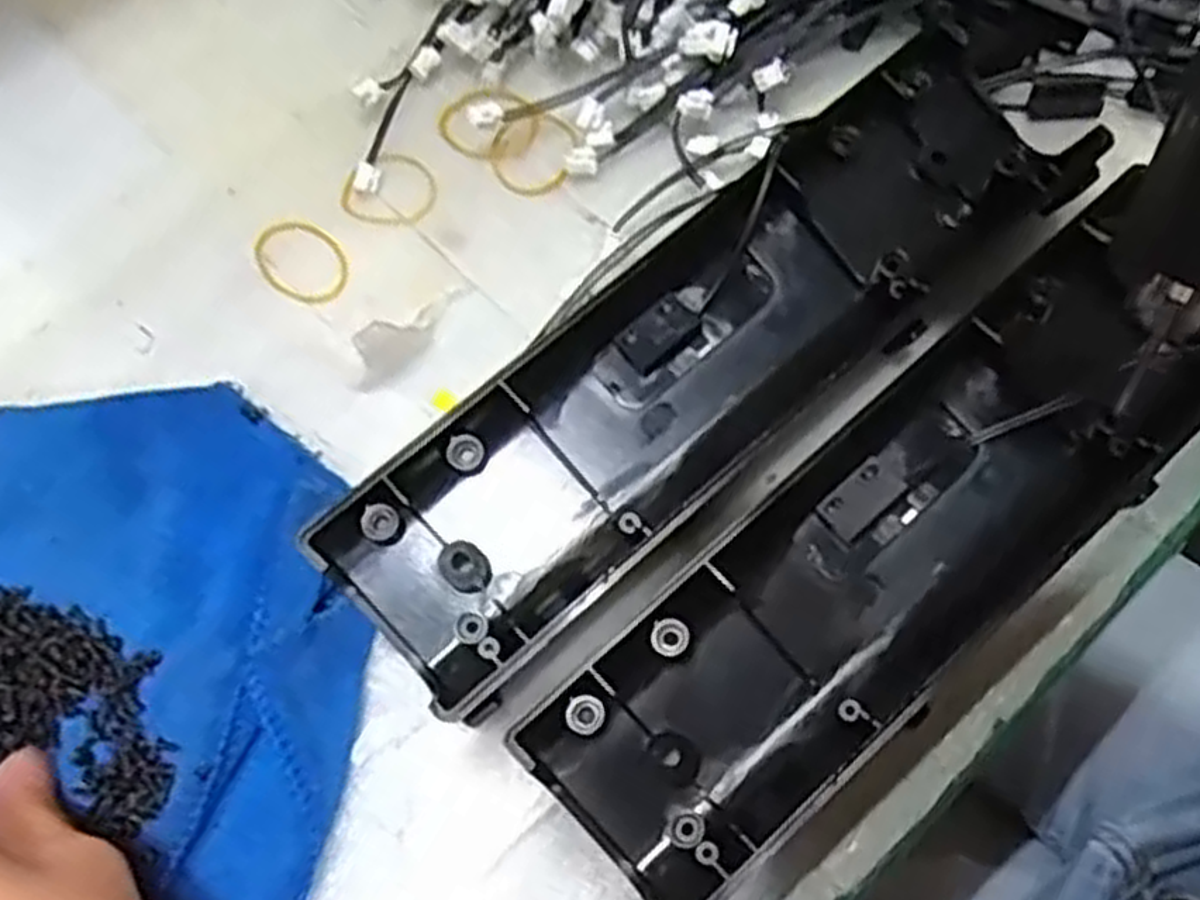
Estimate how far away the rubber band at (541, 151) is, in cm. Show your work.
Opposite edges: (533, 117), (533, 198)
Physical span ≈ 2.7 cm
Span in the image = 198 - 117 = 81 px
Focal length ≈ 1040 px
Depth = focal length · physical span / span in the image = 1040 · 2.7 / 81 = 34.7 cm
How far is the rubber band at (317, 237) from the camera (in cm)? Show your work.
Opposite edges: (254, 261), (349, 262)
Physical span ≈ 3.1 cm
Span in the image = √((349 - 254)² + (262 - 261)²) = 95 px
Depth = focal length · physical span / span in the image = 1040 · 3.1 / 95 = 33.9 cm
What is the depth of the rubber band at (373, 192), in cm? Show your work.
Opposite edges: (342, 190), (438, 190)
Physical span ≈ 3.1 cm
Span in the image = 438 - 342 = 96 px
Depth = focal length · physical span / span in the image = 1040 · 3.1 / 96 = 33.6 cm
